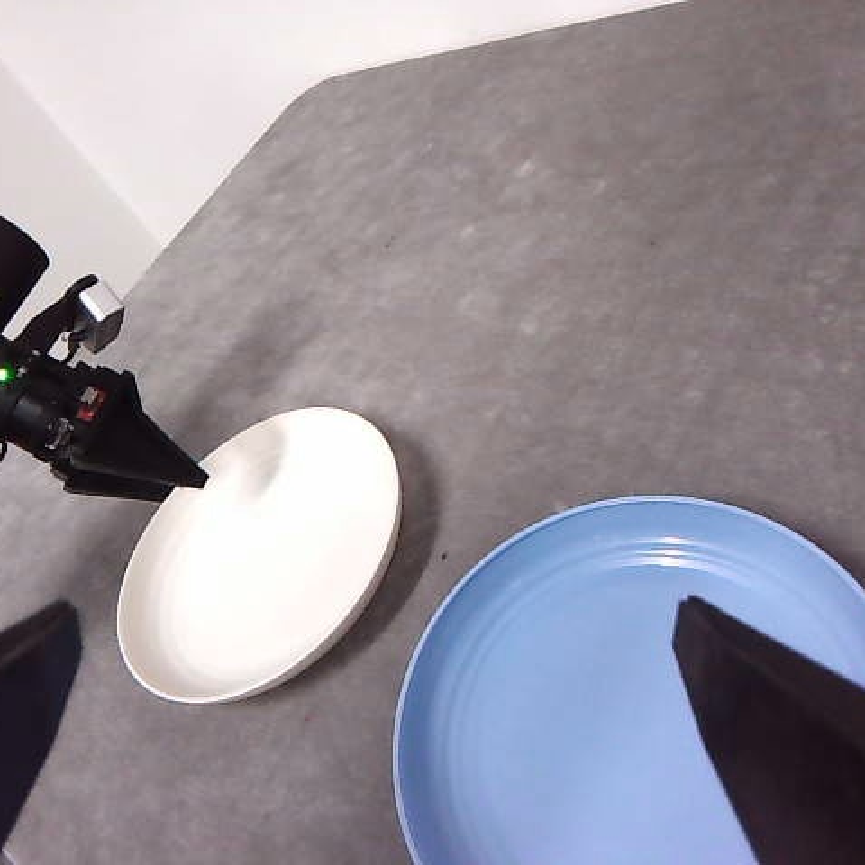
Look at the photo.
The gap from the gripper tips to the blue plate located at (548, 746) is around 9.8 in.
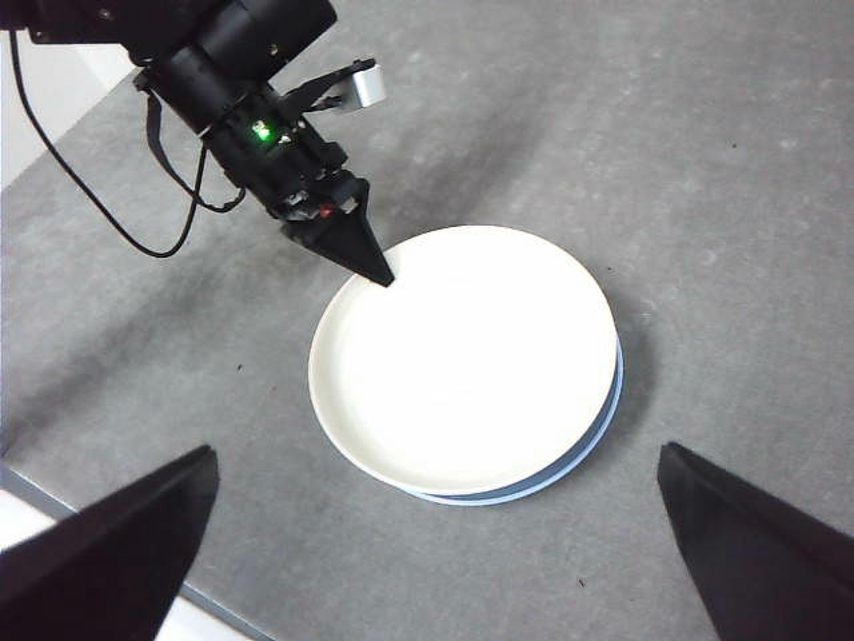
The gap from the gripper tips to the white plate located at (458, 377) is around 11.8 in.
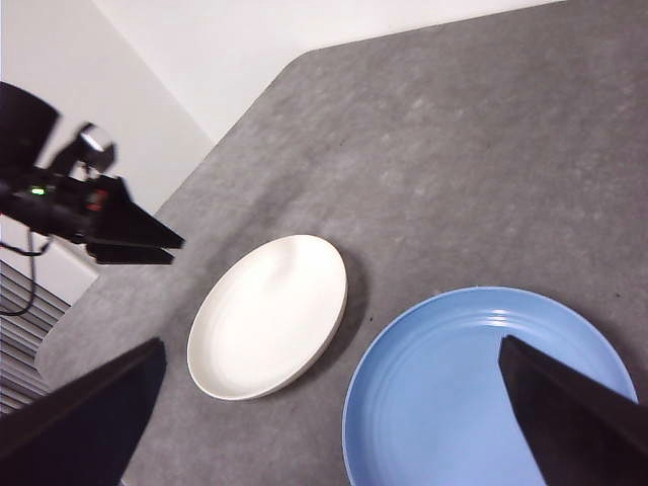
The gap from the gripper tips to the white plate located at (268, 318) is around 15.2 in.
